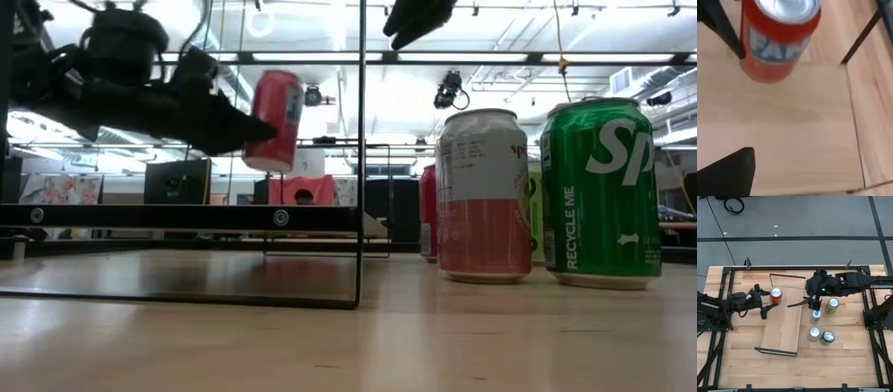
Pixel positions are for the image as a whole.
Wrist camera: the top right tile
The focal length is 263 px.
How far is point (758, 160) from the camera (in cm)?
33.2
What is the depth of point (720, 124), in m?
0.338
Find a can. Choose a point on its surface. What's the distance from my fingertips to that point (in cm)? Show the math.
Where the fingertips would meet: at (847, 155), depth ≈ 10.9 cm
Can: at (779, 19), depth ≈ 19.1 cm
Forward = object depth − fingertip depth = 19.1 − 10.9 = 8.2 cm
Right of the fingertips ≈ -4.1 cm
Down from the fingertips ≈ -8.5 cm
Straight-line distance = √(forward² + right² + down²) = √(8.2² + (-4.1)² + (-8.5)²) = 12.5 cm
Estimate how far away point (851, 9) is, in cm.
55.3
